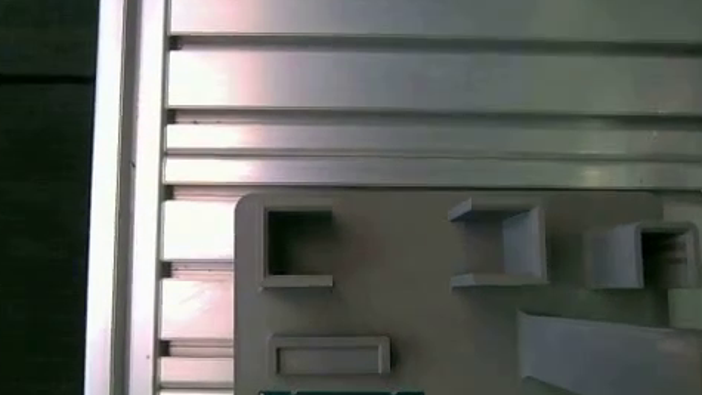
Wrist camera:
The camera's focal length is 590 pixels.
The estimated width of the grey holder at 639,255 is 3 cm.
